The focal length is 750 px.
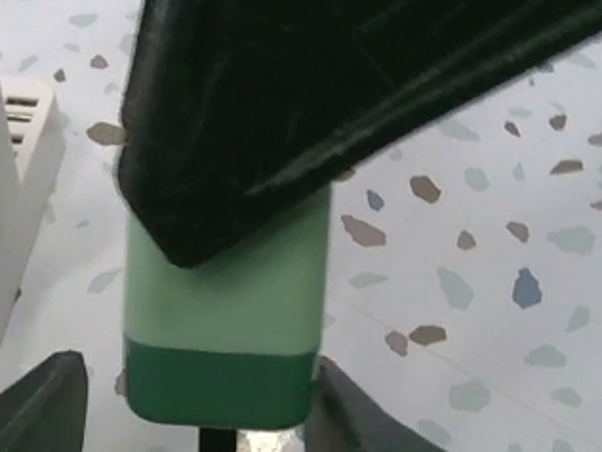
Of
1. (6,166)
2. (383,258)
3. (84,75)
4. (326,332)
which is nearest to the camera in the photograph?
(6,166)

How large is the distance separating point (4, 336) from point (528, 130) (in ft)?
0.821

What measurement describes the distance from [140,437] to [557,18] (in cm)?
19.5

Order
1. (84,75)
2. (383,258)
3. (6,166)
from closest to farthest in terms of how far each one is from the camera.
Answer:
(6,166) → (383,258) → (84,75)

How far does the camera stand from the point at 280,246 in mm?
92

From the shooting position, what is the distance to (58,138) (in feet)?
0.996

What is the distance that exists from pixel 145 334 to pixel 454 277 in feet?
0.708

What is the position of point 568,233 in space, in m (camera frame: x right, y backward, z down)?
(0.110, -0.318, 0.003)

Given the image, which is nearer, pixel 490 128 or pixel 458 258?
pixel 458 258

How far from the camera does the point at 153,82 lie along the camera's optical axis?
7.7cm

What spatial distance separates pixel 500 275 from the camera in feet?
0.978

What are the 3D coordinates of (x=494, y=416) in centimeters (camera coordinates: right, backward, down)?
(6.5, -25.6, 6.5)

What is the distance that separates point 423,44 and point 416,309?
210 mm

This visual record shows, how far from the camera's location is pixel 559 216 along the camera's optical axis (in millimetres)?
324

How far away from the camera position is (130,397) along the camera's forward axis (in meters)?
0.099

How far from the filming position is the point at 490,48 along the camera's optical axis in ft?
0.262

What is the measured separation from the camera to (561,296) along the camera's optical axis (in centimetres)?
29.5

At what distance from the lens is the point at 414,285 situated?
29.0 centimetres

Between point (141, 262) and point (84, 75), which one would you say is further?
point (84, 75)

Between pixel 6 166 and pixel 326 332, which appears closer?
pixel 6 166

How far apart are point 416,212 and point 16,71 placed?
19.7 centimetres

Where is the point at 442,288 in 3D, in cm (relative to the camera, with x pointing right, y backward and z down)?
(5.4, -29.0, 2.4)

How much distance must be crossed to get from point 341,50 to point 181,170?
0.069 feet
